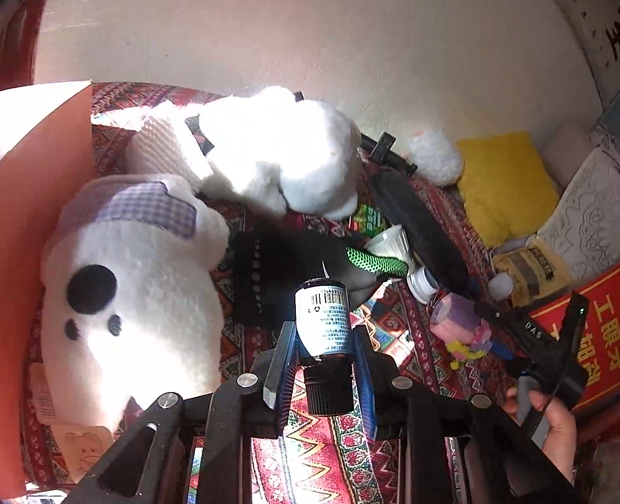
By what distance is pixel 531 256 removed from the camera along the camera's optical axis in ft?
1.699

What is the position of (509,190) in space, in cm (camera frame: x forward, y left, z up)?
(57.1, -55.5, 18.0)

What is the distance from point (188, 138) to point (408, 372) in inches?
13.93

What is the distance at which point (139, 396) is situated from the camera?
114 mm

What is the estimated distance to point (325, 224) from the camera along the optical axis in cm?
35.2

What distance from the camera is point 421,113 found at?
2.060 feet

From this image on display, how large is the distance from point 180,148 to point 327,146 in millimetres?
163

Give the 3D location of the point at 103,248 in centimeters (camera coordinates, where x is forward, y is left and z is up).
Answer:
(12.3, 12.4, 0.3)

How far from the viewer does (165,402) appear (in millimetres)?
62

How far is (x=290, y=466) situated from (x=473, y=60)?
0.886m

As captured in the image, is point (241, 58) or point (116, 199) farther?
point (241, 58)

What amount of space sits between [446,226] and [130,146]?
23.01 inches

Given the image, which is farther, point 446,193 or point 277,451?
point 446,193

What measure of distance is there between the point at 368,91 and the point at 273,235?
545mm

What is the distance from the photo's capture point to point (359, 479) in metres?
0.172

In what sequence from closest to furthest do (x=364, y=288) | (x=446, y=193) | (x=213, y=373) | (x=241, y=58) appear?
(x=213, y=373), (x=364, y=288), (x=241, y=58), (x=446, y=193)

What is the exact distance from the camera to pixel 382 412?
65 mm

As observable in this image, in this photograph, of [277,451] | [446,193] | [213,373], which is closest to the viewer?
[213,373]

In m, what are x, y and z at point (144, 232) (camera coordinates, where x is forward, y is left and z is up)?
(0.140, 0.102, 0.013)

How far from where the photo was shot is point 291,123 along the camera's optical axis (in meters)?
0.280

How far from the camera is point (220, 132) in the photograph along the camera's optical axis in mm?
268
